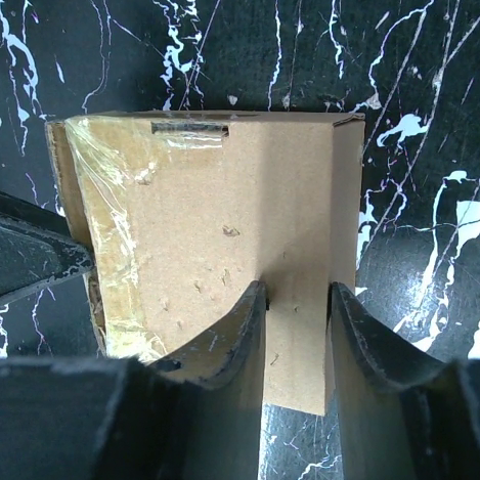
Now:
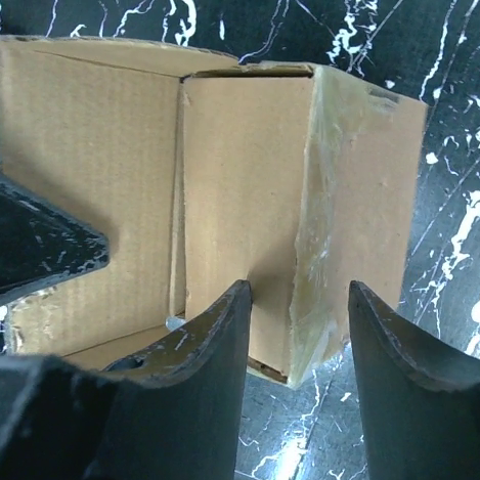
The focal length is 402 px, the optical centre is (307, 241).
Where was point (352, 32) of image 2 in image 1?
[179, 47]
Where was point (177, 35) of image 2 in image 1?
[25, 86]
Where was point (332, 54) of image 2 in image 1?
[166, 77]
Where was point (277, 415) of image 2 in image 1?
hidden
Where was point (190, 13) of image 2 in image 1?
[29, 61]
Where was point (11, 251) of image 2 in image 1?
moved
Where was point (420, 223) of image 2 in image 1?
hidden
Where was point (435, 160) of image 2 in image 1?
hidden
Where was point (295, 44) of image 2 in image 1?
[128, 74]
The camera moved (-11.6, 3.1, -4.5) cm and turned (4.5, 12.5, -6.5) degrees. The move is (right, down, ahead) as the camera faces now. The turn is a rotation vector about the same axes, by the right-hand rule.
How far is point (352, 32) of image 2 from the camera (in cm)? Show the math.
Match in image 1: (179, 47)
Lens distortion: small
Corrected for the turn = (179, 47) rotated by (-4.5, -12.5, 6.5) degrees = (104, 50)
Parallax in x = 104 - 352 = -248 px
Pixels from centre = 104 - 307 = -203 px
Depth = (focal length × move right - pixels from centre × move ahead) / parallax = (402 × (-11.6) - (-203) × (-4.5)) / (-248) = (-4663.2 - 913.5) / (-248) = -5576.7 / (-248) = 22.5 cm
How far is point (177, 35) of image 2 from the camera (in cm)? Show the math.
Match in image 1: (25, 86)
Lens distortion: small
Corrected for the turn = (25, 86) rotated by (-4.5, -12.5, 6.5) degrees = (-95, 53)
Parallax in x = -95 - 177 = -272 px
Pixels from centre = -95 - 307 = -402 px
Depth = (focal length × move right - pixels from centre × move ahead) / parallax = (402 × (-11.6) - (-402) × (-4.5)) / (-272) = (-4663.2 - 1809) / (-272) = -6472.2 / (-272) = 23.8 cm
